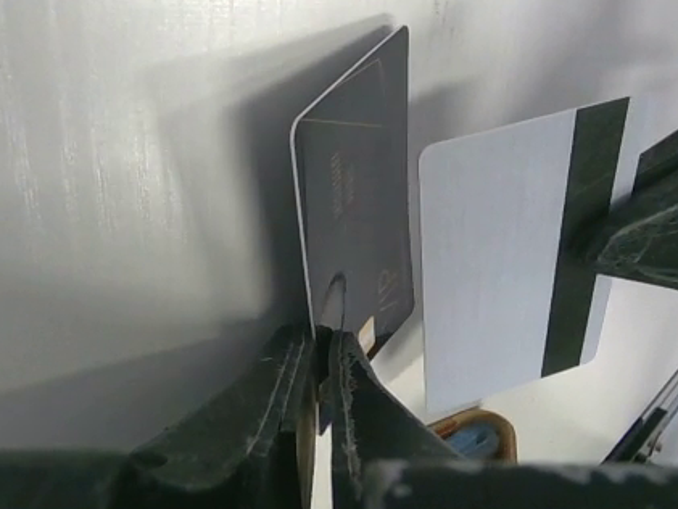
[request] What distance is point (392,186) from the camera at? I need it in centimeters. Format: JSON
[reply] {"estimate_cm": 14.6}
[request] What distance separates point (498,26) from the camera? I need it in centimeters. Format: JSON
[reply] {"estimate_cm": 17.4}
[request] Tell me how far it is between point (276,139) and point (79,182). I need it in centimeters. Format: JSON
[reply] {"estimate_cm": 4.1}
